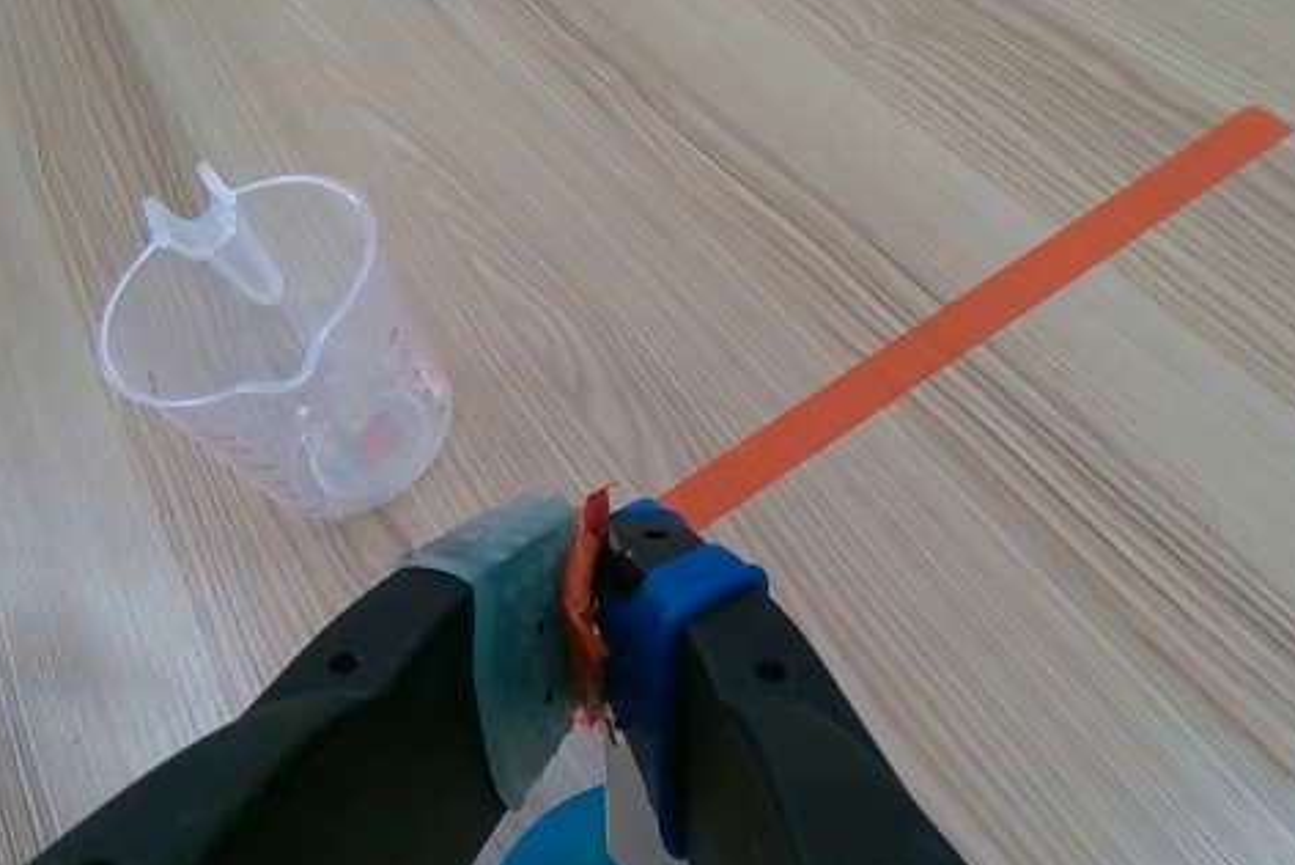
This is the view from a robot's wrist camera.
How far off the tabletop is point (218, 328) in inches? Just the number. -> 2.2
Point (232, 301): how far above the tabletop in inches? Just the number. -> 2.3
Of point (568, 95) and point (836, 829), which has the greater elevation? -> point (836, 829)
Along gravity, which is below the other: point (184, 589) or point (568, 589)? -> point (184, 589)
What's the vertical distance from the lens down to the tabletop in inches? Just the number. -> 11.5
